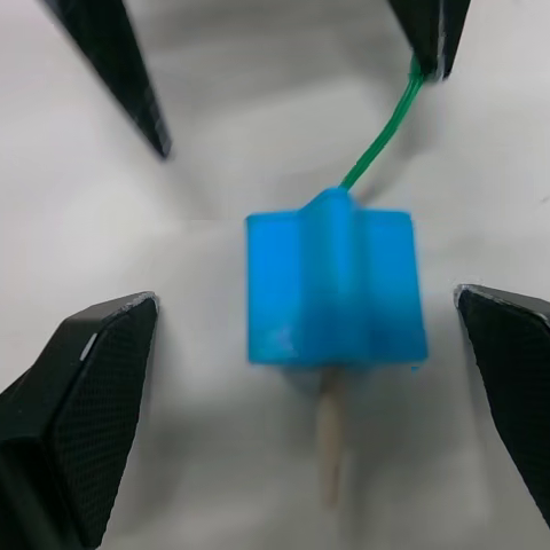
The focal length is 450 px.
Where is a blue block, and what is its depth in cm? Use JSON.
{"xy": [335, 291], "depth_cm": 8.1}
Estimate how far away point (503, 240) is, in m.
0.11
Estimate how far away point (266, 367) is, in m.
0.10
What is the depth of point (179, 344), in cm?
10.2
